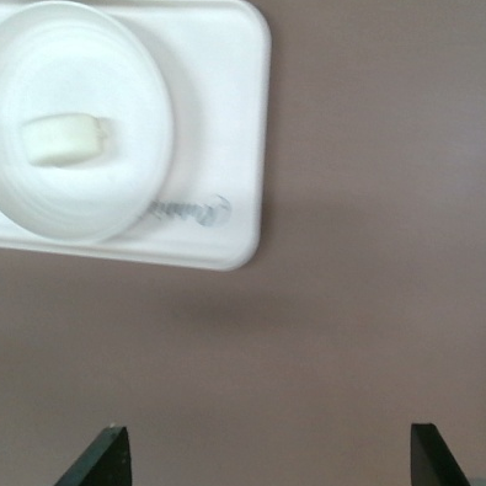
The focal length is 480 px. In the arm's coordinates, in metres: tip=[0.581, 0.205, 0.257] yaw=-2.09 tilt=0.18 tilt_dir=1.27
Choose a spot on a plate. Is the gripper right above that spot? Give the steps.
Plate: at (59, 58)
Going straight down, the gripper lands at: (338, 284)
Gap right in the image ≈ -0.241 m
Gap up in the image ≈ 0.196 m
Image right, in the arm's axes = (cos(yaw), sin(yaw)) = (cos(-2.09), sin(-2.09)) = (-0.496, -0.868)
Image up, in the arm's axes = (-sin(yaw), cos(yaw)) = (0.868, -0.496)
Move = gap right · image right + gap up · image up = -0.241 · (-0.496, -0.868) + 0.196 · (0.868, -0.496) = (0.290, 0.112) m
New position = tip + move = (0.581, 0.205) + (0.290, 0.112) = (0.871, 0.317) m
Distance to move = √(0.290² + 0.112²) = 0.311 m
Lined up (within 0.02 m)? 0.311 ≥ 0.02, so no
